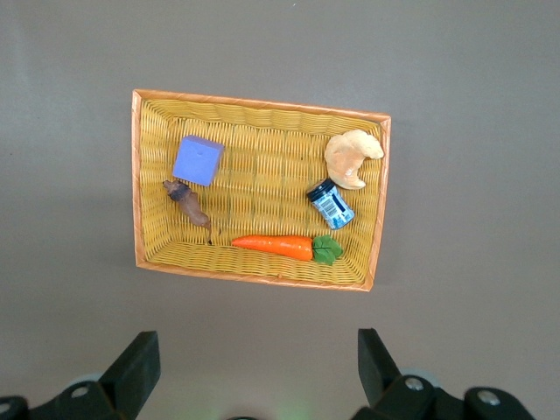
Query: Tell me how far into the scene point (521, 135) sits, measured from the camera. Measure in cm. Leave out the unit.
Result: 55.4
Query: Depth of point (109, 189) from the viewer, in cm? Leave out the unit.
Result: 58.5
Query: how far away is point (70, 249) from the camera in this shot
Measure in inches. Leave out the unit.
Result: 23.8
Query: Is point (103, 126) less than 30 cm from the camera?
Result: no
